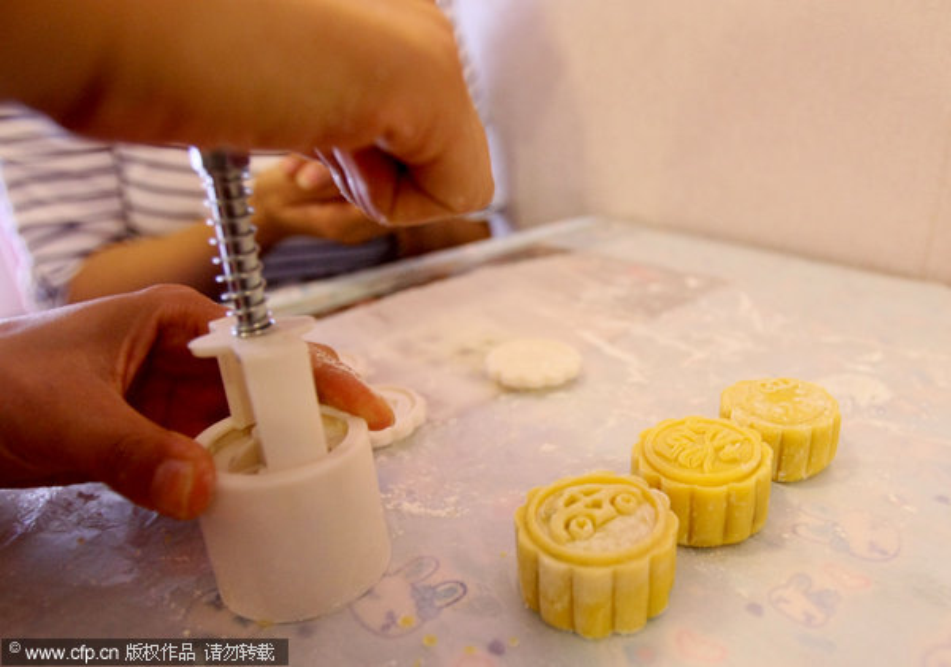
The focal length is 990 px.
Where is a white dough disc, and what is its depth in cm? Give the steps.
Location: (533, 363)
Edge pixels: (485, 365), (580, 362)
Size in the image = √((580 - 485)² + (365 - 362)²) = 95 px
Actual size ≈ 4.7 cm
Depth = focal length · actual size / size in the image = 990 · 4.7 / 95 = 49.0 cm
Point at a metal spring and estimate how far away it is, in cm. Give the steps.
Location: (235, 238)
Edge pixels: (217, 149), (254, 335)
Size in the image = √((254 - 217)² + (335 - 149)²) = 190 px
Actual size ≈ 5.9 cm
Depth = focal length · actual size / size in the image = 990 · 5.9 / 190 = 30.7 cm
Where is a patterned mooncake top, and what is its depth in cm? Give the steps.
Location: (596, 518)
Edge pixels: (523, 520), (672, 515)
Size in the image = √((672 - 523)² + (520 - 515)²) = 149 px
Actual size ≈ 4.9 cm
Depth = focal length · actual size / size in the image = 990 · 4.9 / 149 = 32.6 cm
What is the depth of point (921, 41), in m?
0.55
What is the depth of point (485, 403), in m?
0.47
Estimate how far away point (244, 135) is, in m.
0.27
